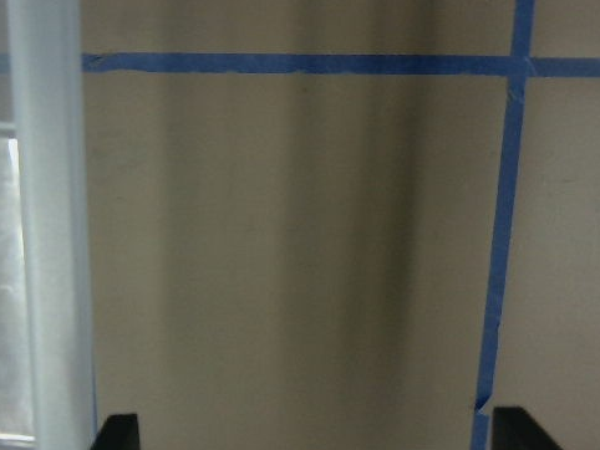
What's the depth to point (594, 342)? Roughly is fine. 352 millimetres
What is the distance between the camera and point (207, 52)? Roughly is fine. 296 millimetres
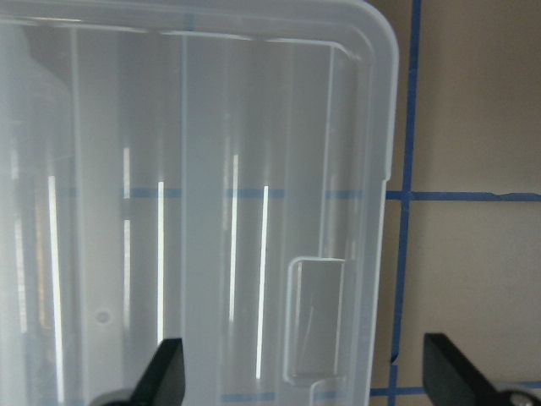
What's the depth to point (396, 109)? Roughly is fine. 427 millimetres
What is the distance between the camera and point (425, 199)? Roughly is fine. 445 millimetres
